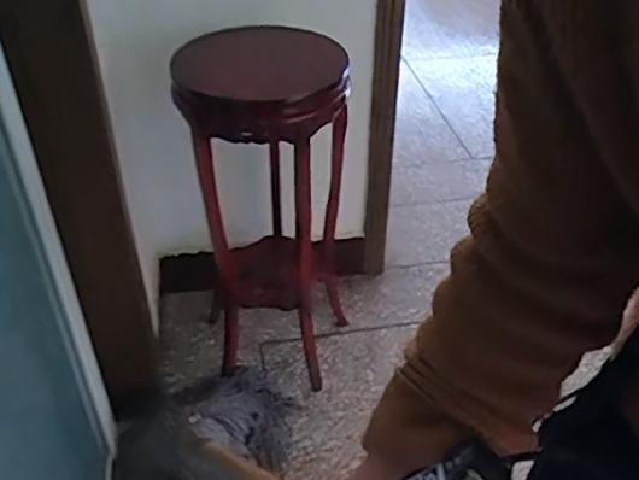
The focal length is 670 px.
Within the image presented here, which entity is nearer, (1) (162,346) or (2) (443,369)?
(2) (443,369)

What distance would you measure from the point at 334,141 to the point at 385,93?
0.231 m

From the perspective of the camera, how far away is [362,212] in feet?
5.429

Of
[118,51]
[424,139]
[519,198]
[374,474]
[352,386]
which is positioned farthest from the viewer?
[424,139]

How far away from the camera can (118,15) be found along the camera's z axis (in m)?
1.260

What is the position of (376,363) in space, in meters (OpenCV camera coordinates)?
(0.131, 0.283, 1.542)

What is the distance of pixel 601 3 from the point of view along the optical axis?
23.8cm

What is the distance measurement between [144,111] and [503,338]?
1279 mm

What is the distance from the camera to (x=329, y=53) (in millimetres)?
1311

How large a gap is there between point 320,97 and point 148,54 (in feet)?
1.851

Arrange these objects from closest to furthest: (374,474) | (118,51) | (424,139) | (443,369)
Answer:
(443,369)
(374,474)
(118,51)
(424,139)

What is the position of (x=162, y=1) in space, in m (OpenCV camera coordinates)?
(-0.325, -0.491, 1.390)

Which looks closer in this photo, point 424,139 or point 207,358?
point 207,358

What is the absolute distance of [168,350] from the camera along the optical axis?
5.115ft

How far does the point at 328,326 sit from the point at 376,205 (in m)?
0.319

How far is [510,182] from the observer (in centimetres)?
35.9

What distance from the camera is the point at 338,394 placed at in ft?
4.778

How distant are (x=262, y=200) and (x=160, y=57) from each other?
396mm

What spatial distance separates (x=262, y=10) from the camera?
1725mm

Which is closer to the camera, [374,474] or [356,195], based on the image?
[374,474]

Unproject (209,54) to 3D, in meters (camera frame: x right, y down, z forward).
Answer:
(-0.189, -0.317, 1.152)

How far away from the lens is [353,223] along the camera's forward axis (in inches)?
64.56

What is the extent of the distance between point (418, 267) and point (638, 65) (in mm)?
1550
